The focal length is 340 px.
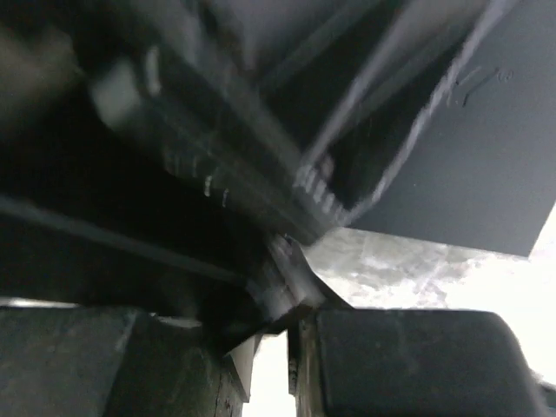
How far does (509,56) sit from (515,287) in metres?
0.095

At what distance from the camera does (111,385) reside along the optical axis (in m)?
0.030

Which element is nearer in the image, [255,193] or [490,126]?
[255,193]

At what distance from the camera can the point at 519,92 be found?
0.108 m

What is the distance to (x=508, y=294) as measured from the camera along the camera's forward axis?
147 mm

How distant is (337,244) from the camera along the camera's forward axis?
0.500 ft

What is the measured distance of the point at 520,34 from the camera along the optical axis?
0.330 feet

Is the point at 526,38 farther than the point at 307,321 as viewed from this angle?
Yes

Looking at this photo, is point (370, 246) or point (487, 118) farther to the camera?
point (370, 246)

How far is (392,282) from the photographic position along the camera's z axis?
0.156 meters

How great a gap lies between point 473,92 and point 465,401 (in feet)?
0.352

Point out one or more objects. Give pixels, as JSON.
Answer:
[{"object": "port", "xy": [317, 187]}]

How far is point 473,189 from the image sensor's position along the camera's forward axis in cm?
12.9

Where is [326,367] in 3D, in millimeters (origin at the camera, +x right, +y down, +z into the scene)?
(4, 14, 30)

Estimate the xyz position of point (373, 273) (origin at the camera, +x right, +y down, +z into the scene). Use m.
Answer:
(0.041, 0.030, 0.155)

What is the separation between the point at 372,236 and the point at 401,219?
1.5cm

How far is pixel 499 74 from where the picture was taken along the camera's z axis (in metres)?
0.105

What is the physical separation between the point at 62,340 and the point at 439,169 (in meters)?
0.127
